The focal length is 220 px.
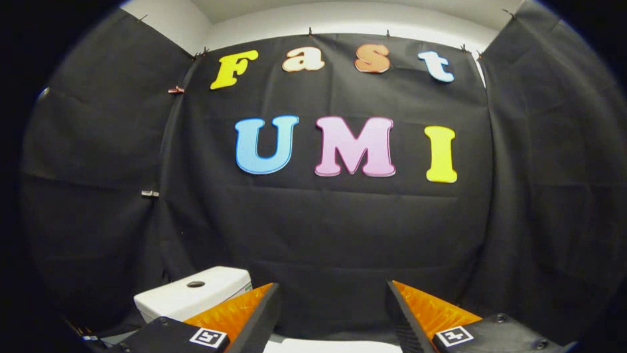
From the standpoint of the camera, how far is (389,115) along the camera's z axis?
3.081 ft

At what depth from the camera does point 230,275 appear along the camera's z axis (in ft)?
1.687

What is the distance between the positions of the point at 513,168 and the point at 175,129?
1815 millimetres

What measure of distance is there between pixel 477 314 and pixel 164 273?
1759mm

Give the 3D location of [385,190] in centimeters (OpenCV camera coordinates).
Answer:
(30.2, 6.3, 88.2)

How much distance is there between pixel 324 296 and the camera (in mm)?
852

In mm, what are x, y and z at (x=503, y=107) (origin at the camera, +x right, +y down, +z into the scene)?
(983, -469, 765)

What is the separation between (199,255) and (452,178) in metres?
1.337

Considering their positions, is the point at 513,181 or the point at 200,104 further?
the point at 200,104

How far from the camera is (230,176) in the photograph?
0.974 meters

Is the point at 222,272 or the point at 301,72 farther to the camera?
the point at 301,72

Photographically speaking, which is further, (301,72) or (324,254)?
(301,72)

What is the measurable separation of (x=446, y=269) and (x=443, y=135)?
0.745 metres

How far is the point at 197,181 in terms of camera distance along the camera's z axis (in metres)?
0.990

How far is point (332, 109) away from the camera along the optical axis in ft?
3.180

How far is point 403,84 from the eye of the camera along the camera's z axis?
0.955m

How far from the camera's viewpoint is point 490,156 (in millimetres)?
845
